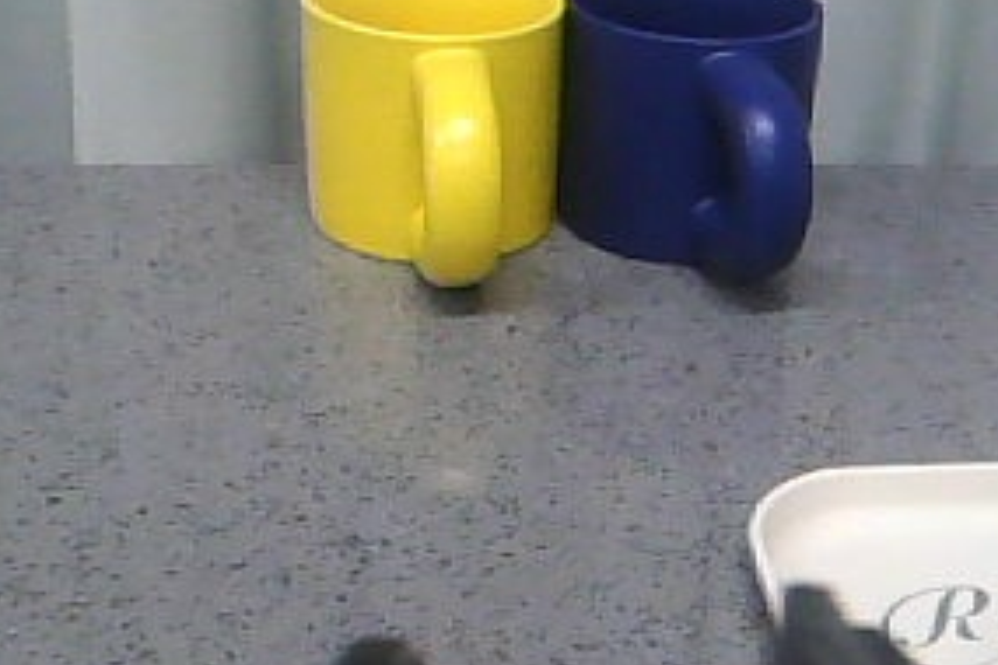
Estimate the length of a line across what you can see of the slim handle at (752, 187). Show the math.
Actual size ≈ 7.1 cm
Opposite edges: (752, 57), (752, 278)
Size in the image = 278 − 57 = 221 px
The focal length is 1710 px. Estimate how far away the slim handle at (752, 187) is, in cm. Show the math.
Depth = focal length × actual size / size in the image = 1710 × 7.1 / 221 = 54.9 cm
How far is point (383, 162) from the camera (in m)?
0.563
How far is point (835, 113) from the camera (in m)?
0.665
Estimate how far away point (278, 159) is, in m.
0.664
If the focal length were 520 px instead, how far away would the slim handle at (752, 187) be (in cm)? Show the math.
Depth = focal length × actual size / size in the image = 520 × 7.1 / 221 = 16.7 cm
